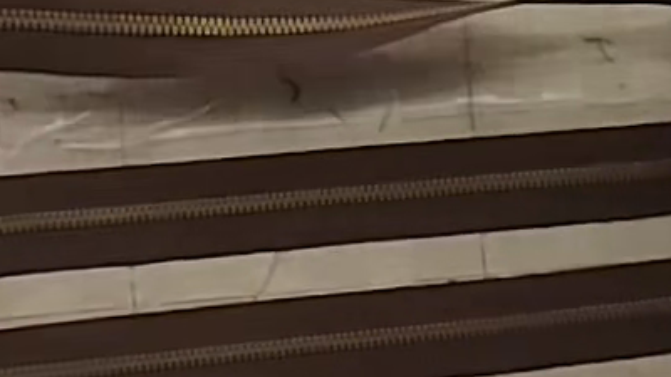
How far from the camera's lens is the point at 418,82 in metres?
0.365

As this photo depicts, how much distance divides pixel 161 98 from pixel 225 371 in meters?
0.094

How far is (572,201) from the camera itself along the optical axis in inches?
14.62

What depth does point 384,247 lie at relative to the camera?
36.3 cm

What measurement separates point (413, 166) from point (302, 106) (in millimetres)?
43

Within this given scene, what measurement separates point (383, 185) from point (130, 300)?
0.093 meters

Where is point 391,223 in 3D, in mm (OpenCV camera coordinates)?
(19, 12, 364)

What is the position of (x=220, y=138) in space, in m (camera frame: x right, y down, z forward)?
(-0.038, -0.017, 0.358)

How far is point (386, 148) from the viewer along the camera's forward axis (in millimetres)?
365

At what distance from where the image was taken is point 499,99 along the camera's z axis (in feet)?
1.204

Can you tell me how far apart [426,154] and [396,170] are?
1.2 cm

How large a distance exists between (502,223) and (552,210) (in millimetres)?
19

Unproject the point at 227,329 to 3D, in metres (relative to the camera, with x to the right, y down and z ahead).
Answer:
(-0.036, 0.047, 0.360)

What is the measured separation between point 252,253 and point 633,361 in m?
0.137

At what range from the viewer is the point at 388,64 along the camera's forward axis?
36.4cm

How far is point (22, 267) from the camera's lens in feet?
1.161

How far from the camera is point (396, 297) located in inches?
14.26

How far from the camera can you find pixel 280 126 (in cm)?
36.0
